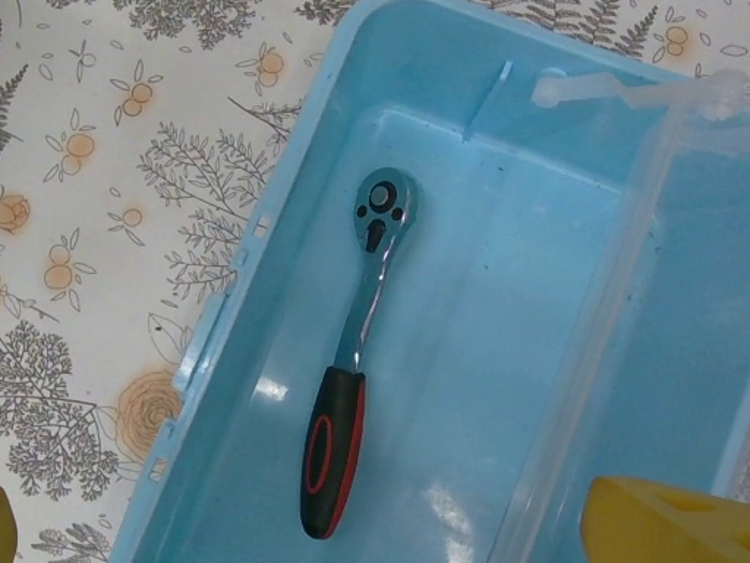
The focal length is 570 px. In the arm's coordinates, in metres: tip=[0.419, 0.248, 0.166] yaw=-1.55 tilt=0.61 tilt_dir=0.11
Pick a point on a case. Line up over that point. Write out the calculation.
Case: at (465, 380)
Where the gripper would land: (317, 438)
Gap right in the picture ≈ 0.061 m
Gap up in the picture ≈ 0.021 m
Picture right, in the arm's axes = (cos(yaw), sin(yaw)) = (cos(-1.55), sin(-1.55)) = (0.021, -1.000)
Picture up, in the arm's axes = (-sin(yaw), cos(yaw)) = (1.000, 0.021)
Move = gap right × picture right + gap up × picture up = 0.061 × (0.021, -1.000) + 0.021 × (1.000, 0.021) = (0.022, -0.061) m
Target = tip + move = (0.419, 0.248) + (0.022, -0.061) = (0.441, 0.187) m
Length of the move = √(0.022² + (-0.061)²) = 0.065 m
Lined up before the move (within 0.02 m)? 0.065 ≥ 0.02, so no
